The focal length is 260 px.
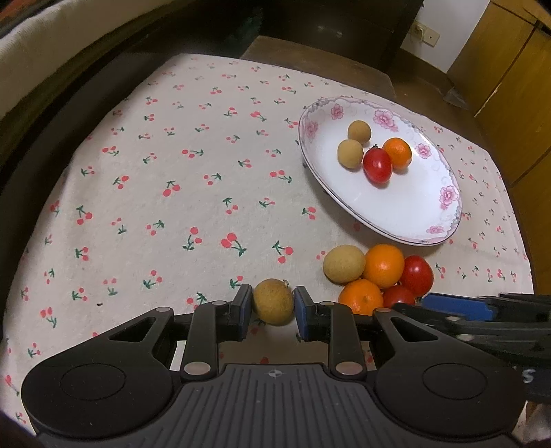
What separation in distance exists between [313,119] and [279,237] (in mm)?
128

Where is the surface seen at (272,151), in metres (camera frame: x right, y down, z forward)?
(-0.002, -0.079, 0.242)

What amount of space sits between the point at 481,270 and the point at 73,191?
427mm

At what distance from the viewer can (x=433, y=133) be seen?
0.327 m

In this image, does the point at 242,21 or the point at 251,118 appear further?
the point at 242,21

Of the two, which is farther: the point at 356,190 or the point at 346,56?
the point at 346,56

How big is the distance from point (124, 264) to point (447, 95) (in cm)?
159.1

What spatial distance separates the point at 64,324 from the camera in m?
0.130

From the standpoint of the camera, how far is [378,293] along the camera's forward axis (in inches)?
6.73

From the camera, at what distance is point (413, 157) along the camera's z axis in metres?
0.271

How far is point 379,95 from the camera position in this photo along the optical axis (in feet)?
1.222

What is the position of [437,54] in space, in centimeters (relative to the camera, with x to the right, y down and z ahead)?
(90.6, -99.8, 96.2)

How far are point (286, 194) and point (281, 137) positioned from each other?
2.97 inches

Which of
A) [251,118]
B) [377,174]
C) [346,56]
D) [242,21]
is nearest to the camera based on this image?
[377,174]

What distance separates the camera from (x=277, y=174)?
22.8 cm

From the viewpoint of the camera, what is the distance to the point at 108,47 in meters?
0.190

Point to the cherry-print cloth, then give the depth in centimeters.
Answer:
[155, 193], 19.4 centimeters

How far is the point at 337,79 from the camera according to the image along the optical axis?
1.206 feet

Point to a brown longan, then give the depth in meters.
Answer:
(274, 302), 0.145 meters
